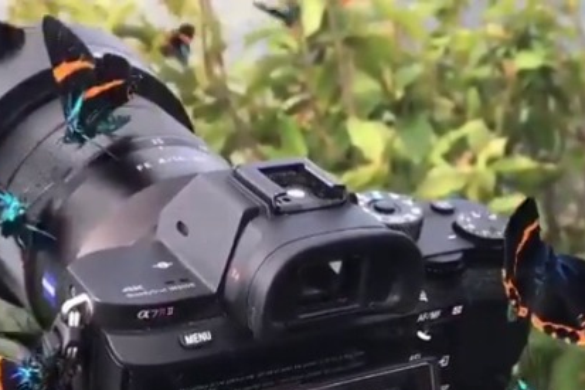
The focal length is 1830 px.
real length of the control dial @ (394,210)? 2.0 centimeters.
